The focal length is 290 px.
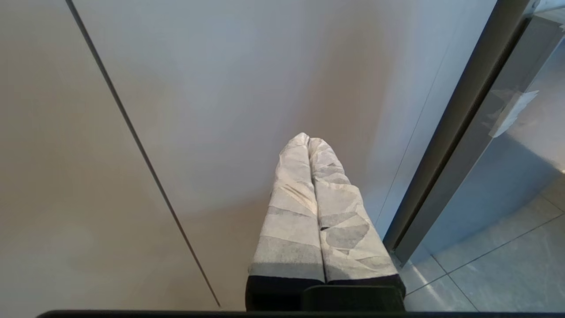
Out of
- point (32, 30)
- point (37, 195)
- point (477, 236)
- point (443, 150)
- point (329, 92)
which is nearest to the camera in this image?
point (32, 30)

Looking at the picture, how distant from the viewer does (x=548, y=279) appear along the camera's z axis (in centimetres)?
92.0

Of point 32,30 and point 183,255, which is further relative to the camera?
point 183,255

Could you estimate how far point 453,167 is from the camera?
62.4 centimetres

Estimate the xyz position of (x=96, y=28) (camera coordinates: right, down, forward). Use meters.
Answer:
(-0.151, -0.107, 0.236)

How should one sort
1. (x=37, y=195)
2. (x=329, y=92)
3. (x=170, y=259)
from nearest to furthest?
(x=37, y=195) → (x=329, y=92) → (x=170, y=259)

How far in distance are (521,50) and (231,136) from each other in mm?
464

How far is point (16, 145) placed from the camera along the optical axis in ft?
0.881

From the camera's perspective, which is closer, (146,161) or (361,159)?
(146,161)

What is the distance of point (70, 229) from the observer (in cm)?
36.0

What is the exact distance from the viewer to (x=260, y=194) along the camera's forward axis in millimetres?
481

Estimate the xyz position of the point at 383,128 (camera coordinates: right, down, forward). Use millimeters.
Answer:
(179, -55, 507)

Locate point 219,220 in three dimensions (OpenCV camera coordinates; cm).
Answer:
(-10.3, 10.0, 48.1)

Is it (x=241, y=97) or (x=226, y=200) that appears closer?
(x=241, y=97)

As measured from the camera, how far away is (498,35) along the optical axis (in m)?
0.461

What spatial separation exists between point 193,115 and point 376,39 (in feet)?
0.807

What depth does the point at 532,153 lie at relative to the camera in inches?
26.36

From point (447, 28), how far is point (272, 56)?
270 millimetres

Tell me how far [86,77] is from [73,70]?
0.033 ft

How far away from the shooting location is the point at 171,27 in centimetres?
25.9

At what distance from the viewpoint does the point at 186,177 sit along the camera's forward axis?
1.268 feet

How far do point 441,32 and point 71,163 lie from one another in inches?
19.51

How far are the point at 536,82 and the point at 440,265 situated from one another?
699 millimetres
